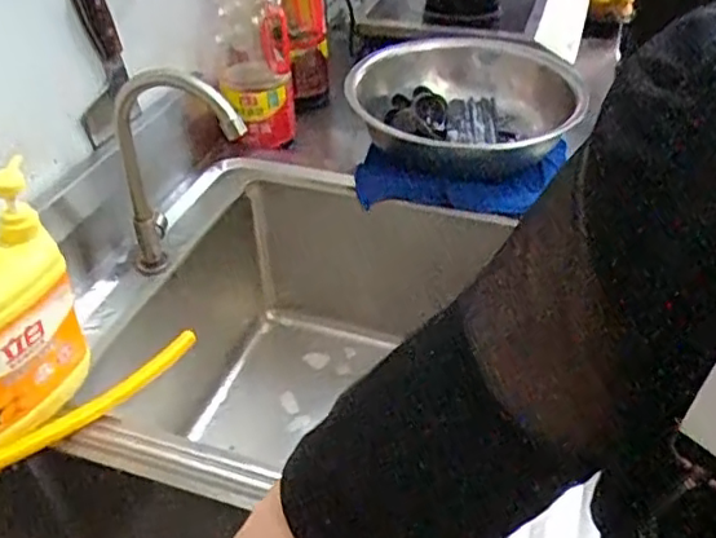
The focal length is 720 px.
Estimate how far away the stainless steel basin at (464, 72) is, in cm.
110.0
